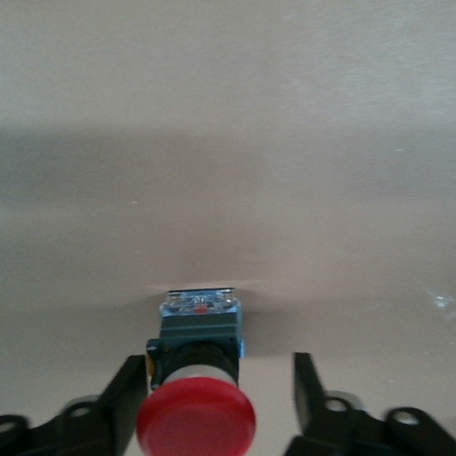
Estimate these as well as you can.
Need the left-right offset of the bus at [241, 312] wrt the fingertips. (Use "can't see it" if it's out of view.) can't see it
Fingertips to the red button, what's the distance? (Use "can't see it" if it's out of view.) Straight-line range from the fingertips to the red button: 5.5 centimeters.
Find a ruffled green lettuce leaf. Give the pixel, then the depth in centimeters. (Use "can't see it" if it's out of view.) can't see it
